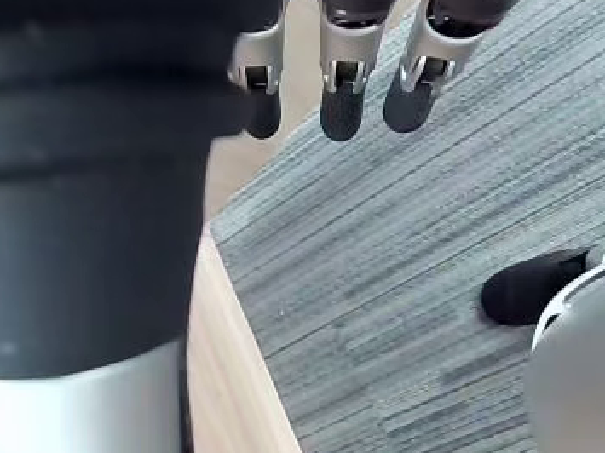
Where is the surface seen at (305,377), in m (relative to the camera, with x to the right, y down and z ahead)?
(0.003, 0.201, 0.677)

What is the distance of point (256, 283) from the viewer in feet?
2.379

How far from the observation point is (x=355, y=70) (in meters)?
0.167

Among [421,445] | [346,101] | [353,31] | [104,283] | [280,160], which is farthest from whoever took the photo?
[280,160]

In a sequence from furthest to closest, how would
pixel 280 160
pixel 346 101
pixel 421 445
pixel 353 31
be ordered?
1. pixel 280 160
2. pixel 421 445
3. pixel 346 101
4. pixel 353 31

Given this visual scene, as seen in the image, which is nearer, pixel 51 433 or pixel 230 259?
pixel 51 433

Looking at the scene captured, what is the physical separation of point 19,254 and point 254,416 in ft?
2.089

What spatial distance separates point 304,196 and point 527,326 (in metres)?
0.317

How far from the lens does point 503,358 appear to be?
588 millimetres

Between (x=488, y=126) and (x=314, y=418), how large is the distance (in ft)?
1.380

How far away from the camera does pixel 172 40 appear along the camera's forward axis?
0.046 meters

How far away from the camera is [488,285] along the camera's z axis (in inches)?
23.63

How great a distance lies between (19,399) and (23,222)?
18 mm

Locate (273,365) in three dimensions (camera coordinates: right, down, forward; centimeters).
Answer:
(-4.1, 19.2, 69.8)

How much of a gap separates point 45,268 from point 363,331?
24.88 inches

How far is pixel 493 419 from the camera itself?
1.910 ft

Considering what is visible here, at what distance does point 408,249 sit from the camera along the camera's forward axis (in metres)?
0.648

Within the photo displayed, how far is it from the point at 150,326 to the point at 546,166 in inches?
24.36

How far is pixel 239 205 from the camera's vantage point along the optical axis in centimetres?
75.4

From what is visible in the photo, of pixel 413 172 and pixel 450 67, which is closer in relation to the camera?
pixel 450 67

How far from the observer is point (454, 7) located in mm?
112

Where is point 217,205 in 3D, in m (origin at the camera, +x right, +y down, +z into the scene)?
(-0.126, -0.031, 0.744)

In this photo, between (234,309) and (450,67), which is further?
(234,309)
